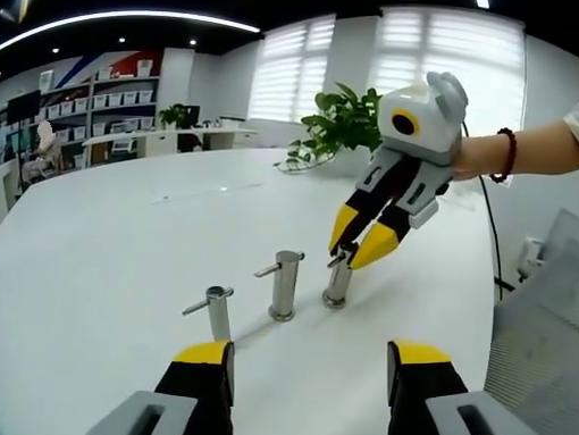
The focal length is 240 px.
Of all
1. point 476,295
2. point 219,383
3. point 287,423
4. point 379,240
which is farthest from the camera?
point 476,295

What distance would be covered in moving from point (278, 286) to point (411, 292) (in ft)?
0.591

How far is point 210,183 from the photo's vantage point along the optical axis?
0.586 m

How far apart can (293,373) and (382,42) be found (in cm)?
314.6

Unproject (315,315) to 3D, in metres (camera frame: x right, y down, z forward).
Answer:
(0.024, 0.094, 0.218)

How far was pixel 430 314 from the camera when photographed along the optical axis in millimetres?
225

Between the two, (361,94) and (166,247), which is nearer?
(166,247)

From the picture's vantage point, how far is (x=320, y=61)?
288.5cm

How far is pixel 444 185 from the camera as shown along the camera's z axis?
186mm

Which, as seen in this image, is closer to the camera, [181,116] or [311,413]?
[311,413]

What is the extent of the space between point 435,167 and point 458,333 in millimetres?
183

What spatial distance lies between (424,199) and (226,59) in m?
5.958

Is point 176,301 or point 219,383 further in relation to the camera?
point 176,301

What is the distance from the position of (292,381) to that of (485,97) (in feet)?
8.553

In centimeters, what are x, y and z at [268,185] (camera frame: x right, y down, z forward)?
(-5.5, -8.3, 61.9)

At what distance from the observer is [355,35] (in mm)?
2339

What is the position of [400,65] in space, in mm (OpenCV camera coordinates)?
(1169, -1721, 2055)

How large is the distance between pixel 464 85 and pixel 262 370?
8.706ft

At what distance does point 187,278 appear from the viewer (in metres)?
0.243

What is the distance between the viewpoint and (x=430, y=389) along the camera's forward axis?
55 mm

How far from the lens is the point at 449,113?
156mm

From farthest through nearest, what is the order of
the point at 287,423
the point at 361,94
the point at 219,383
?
the point at 361,94 → the point at 287,423 → the point at 219,383

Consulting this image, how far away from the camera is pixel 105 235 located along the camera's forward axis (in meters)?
0.296
